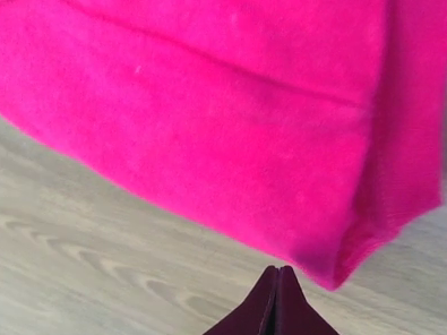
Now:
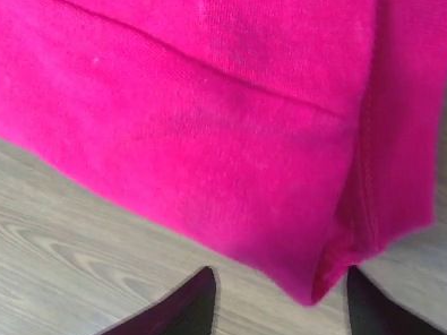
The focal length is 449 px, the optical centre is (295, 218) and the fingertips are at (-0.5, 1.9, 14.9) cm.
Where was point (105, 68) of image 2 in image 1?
[146, 76]
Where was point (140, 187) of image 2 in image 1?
[175, 183]
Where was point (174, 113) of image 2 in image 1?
[209, 113]
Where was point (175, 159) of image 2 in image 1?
[209, 154]
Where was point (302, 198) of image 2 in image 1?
[325, 184]
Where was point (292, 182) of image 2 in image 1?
[315, 170]
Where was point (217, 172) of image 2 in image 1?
[247, 164]
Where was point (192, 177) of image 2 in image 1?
[224, 170]
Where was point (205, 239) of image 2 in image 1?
[235, 230]
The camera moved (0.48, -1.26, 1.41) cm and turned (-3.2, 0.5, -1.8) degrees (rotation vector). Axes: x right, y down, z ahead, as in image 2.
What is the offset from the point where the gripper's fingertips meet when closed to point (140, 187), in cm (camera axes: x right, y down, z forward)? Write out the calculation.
Match in image 1: (175, 183)
Lens distortion: small
Without the rotation = (175, 183) rotated by (3.2, -0.5, 1.8) degrees = (172, 154)
Disparity in y = 154 − 187 = -33 px
Pixels from centre = 154 − 218 = -64 px
Depth = (focal length × move down − pixels from centre × move ahead) / disparity = (449 × (-1.26) − (-64) × 1.41) / (-33) = (-565.74 − (-90.24)) / (-33) = -475.5 / (-33) = 14.4 cm
Right of the camera = (x − centre x) × depth / focal length = (140 − 295) × 14.4 / 449 = -5.0 cm
Down from the camera = (y − centre y) × depth / focal length = (187 − 218) × 14.4 / 449 = -1.0 cm
Offset = (right, down, depth) − fingertips = (-5.0, -1.0, 14.4) − (-0.5, 1.9, 14.9) = (-4.5, -2.9, -0.5) cm
Between the fingers? no
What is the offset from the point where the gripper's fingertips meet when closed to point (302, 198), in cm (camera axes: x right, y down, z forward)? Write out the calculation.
Match in image 1: (325, 184)
Lens distortion: small
Without the rotation = (325, 184) rotated by (3.2, -0.5, 1.8) degrees = (323, 160)
Disparity in y = 160 − 198 = -38 px
Pixels from centre = 160 − 218 = -58 px
Depth = (focal length × move down − pixels from centre × move ahead) / disparity = (449 × (-1.26) − (-58) × 1.41) / (-38) = (-565.74 − (-81.78)) / (-38) = -483.96 / (-38) = 12.7 cm
Right of the camera = (x − centre x) × depth / focal length = (302 − 295) × 12.7 / 449 = 0.2 cm
Down from the camera = (y − centre y) × depth / focal length = (198 − 218) × 12.7 / 449 = -0.6 cm
Offset = (right, down, depth) − fingertips = (0.2, -0.6, 12.7) − (-0.5, 1.9, 14.9) = (0.7, -2.5, -2.2) cm
Between the fingers? no
